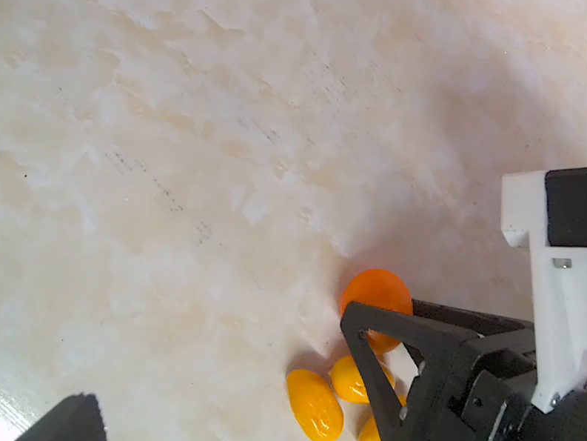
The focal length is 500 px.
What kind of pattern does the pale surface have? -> A mottled, marble-like pattern
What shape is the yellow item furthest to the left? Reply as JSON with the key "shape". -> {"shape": "oval"}
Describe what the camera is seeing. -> A black and white gripper reaches in from the right over a pale, marbled surface. Its dark finger is over a round orange object, with some shiny yellow oval items close by. Most of the rest of the surface is empty, apart from a few small dark marks and a dark shape in the lower left corner.
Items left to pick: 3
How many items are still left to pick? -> There are 3 items left to pick.
Tell me the distance from the viewpoint to the orange at pixel (374,292). Report lengths in m. -> 0.282 metres
